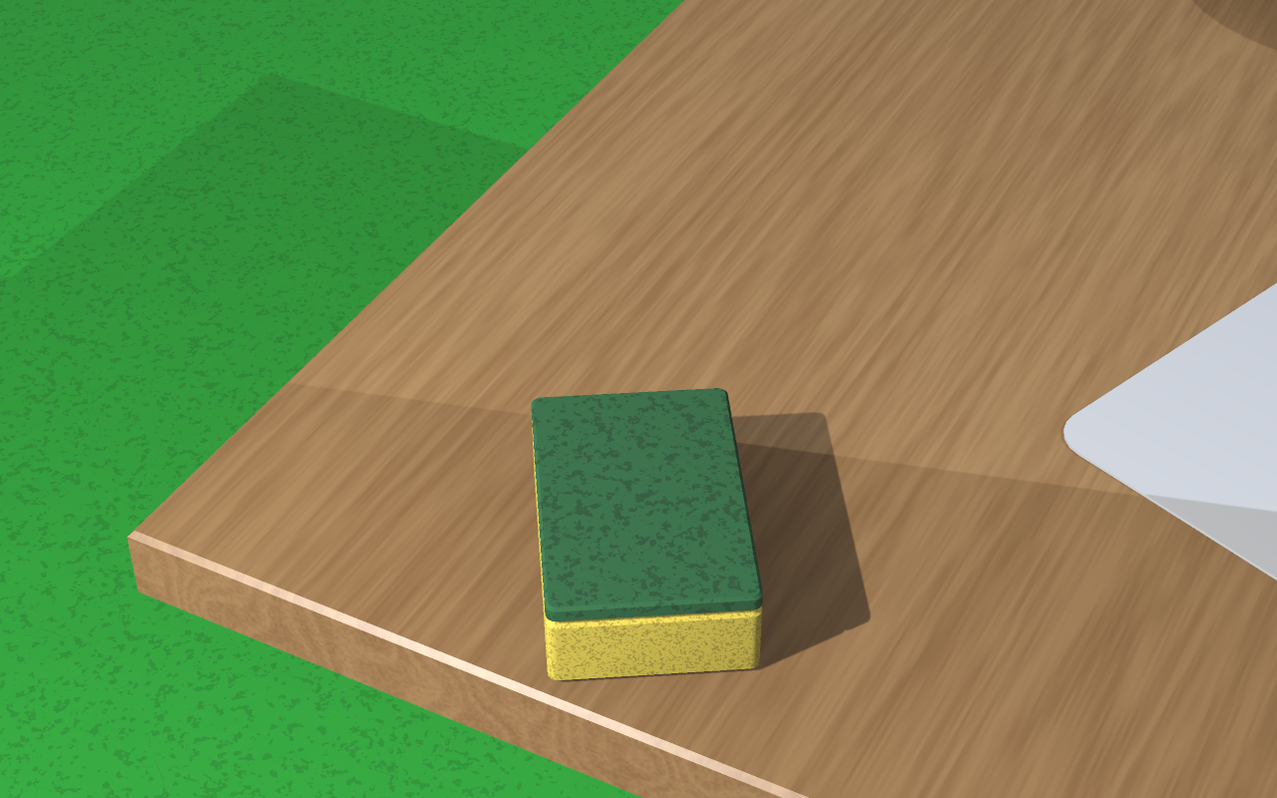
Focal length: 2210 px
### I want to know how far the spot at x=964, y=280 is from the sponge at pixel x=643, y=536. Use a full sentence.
Between the spot at x=964, y=280 and the sponge at pixel x=643, y=536, the distance is 21.4 cm.

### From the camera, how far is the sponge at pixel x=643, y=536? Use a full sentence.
From the viewpoint of this photo, the sponge at pixel x=643, y=536 is 67.0 cm away.

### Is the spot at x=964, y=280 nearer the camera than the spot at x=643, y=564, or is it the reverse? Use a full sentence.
Comparing how far the spot at x=964, y=280 and the spot at x=643, y=564 are from the camera, the nearer is the spot at x=643, y=564.

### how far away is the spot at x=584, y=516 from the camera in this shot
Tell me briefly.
The spot at x=584, y=516 sits 67.7 cm from the camera.

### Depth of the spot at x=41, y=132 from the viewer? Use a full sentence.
The spot at x=41, y=132 has a depth from the camera of 244.7 cm.

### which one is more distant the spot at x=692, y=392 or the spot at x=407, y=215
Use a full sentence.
Between the spot at x=692, y=392 and the spot at x=407, y=215, the one lying at greater depth is the spot at x=407, y=215.

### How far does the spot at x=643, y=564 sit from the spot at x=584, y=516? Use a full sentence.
The spot at x=584, y=516 and the spot at x=643, y=564 sit about 2.8 cm from each other.

